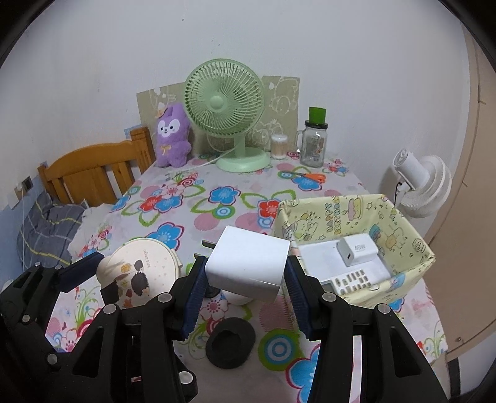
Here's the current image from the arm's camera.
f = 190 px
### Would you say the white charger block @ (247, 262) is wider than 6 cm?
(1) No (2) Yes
1

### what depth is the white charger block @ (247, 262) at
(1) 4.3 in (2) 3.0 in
1

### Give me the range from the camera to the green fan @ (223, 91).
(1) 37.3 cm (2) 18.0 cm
1

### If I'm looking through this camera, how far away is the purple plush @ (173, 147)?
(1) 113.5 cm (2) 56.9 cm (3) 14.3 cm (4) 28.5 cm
2

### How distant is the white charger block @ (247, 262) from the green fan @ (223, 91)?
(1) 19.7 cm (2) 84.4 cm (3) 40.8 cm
3

